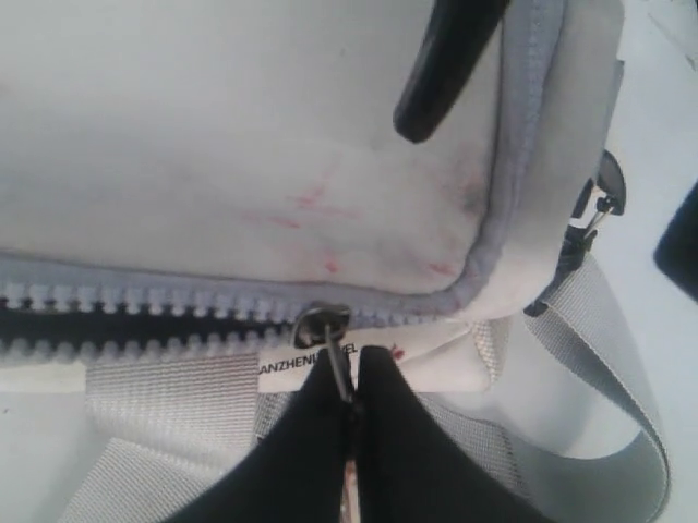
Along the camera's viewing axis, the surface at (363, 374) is 101 millimetres out.
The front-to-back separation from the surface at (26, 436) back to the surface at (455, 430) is 60 millimetres.
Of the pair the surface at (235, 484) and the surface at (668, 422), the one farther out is the surface at (668, 422).
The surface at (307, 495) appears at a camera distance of 65 millimetres.
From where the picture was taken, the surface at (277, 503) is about 62 millimetres away.
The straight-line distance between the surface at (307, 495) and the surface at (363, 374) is 38 millimetres.
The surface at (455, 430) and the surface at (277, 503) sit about 191 millimetres from each other.
